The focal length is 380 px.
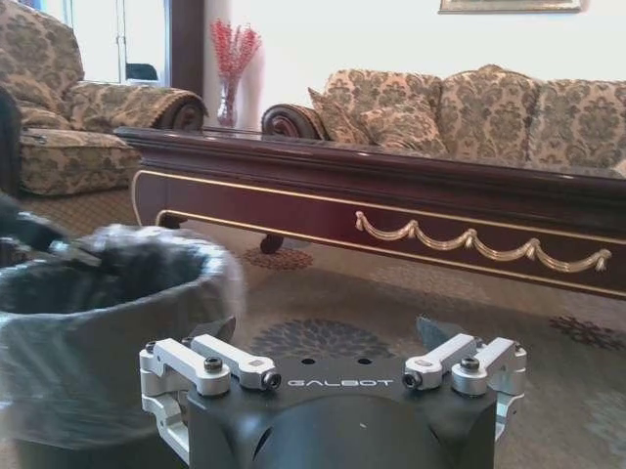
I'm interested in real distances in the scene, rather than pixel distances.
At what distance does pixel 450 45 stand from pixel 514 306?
1.895 metres

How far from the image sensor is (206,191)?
0.925 metres

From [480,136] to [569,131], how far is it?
0.448m

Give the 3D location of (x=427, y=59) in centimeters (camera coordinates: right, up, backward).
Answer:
(80.6, 120.3, -256.4)

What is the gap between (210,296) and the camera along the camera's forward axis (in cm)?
38.3

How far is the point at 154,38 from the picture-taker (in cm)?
285.4

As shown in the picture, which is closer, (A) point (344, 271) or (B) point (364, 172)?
(B) point (364, 172)

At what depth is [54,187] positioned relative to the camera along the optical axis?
3.906 ft

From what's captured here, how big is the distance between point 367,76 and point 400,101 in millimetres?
284

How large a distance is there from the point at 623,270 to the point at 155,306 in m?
0.757

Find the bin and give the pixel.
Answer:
(109, 304)

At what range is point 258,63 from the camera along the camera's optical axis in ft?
9.775

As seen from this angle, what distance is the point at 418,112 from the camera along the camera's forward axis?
7.404ft

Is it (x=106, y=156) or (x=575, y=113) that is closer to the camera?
(x=106, y=156)

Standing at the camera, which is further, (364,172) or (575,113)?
(575,113)

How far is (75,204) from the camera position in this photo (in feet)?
4.322

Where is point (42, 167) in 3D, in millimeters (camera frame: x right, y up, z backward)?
(-803, 211, -1147)

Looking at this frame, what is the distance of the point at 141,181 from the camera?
38.90 inches
